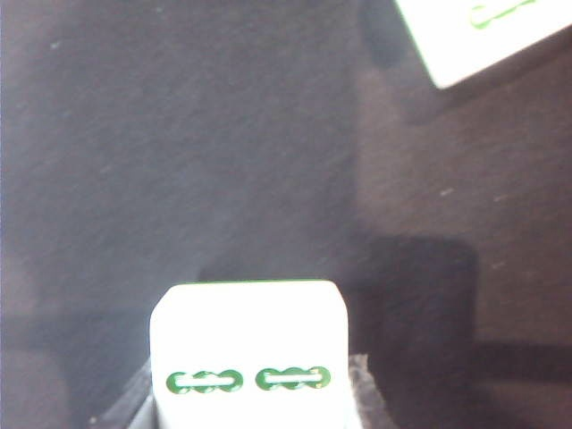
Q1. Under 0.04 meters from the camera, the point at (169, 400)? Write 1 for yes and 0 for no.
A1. 0

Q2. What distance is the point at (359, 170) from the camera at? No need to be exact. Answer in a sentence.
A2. It's roughly 0.11 meters from the lens.

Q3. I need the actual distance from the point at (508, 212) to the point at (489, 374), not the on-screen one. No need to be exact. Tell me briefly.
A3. Close to 0.04 meters.

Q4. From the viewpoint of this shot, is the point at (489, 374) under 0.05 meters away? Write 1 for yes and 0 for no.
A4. 0

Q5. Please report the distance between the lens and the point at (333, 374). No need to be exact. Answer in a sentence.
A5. That's 0.09 meters.

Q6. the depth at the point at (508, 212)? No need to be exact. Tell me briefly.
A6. Roughly 0.11 meters from the viewpoint.

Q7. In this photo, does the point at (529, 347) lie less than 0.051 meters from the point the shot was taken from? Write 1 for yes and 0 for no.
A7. 0

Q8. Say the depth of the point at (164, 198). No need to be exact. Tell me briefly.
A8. Maybe 0.11 meters.

